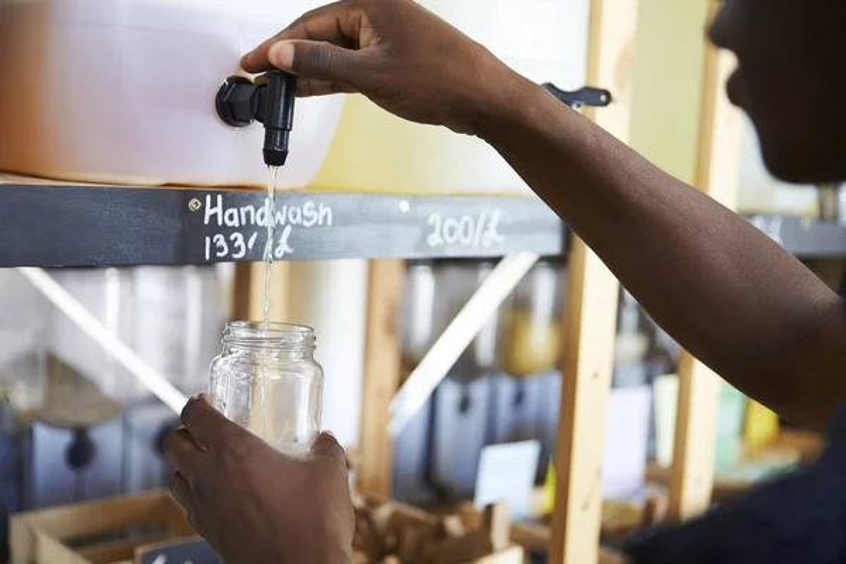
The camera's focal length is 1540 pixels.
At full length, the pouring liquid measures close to 8 in.
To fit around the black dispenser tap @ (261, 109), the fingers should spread 2 in.
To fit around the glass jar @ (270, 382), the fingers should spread 3 in.
